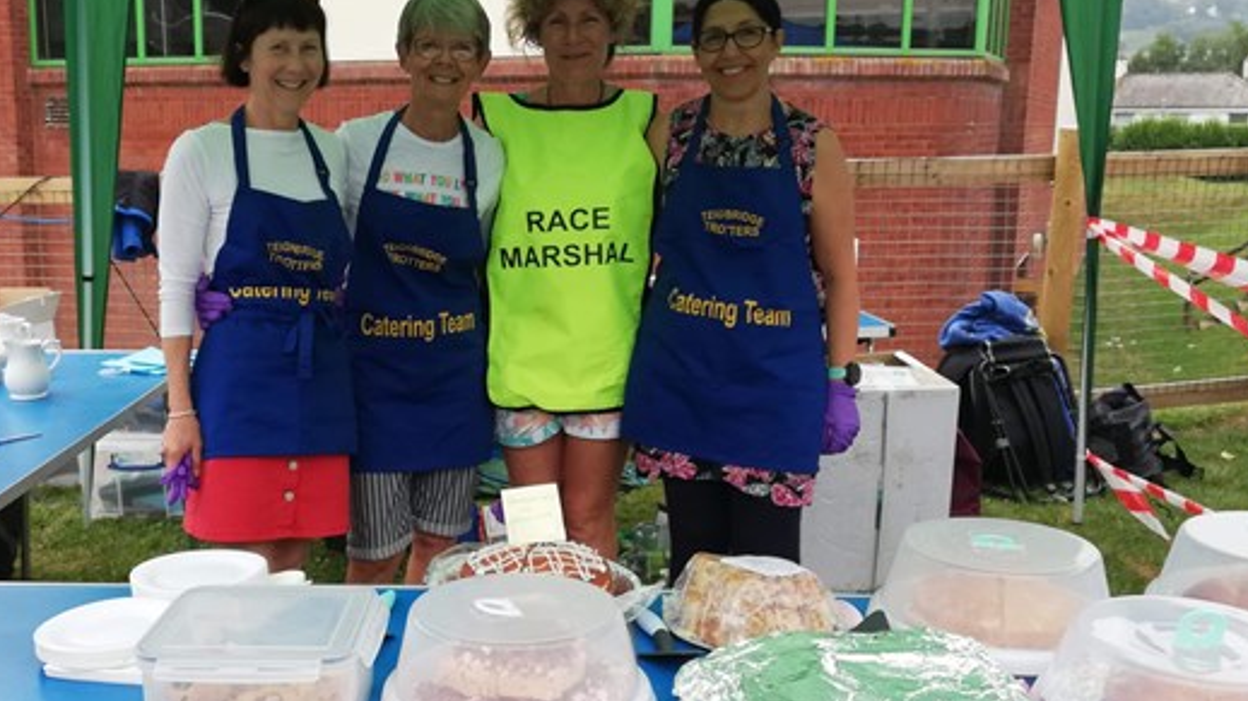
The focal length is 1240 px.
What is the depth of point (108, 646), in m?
1.80
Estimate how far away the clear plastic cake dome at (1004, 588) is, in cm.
174.6
